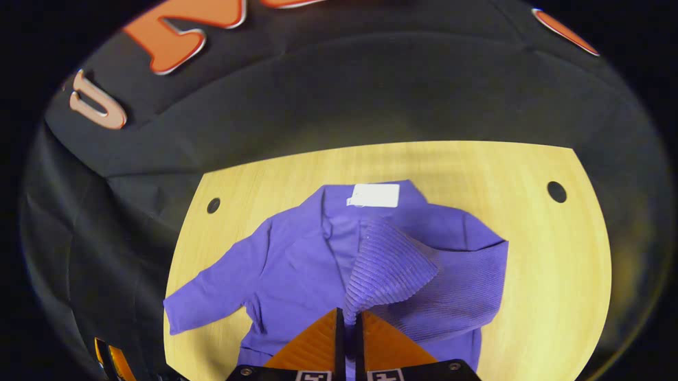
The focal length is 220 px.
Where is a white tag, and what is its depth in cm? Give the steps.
Location: (371, 194)
Edges: (352, 195), (398, 195)
Size in pixels = 398 − 352 = 46 px
Actual size ≈ 8.9 cm
Depth = focal length × actual size ÷ size in pixels = 220 × 8.9 ÷ 46 = 42.6 cm
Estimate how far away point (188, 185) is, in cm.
60.0
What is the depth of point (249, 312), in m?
0.37
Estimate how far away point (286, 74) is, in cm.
24.6
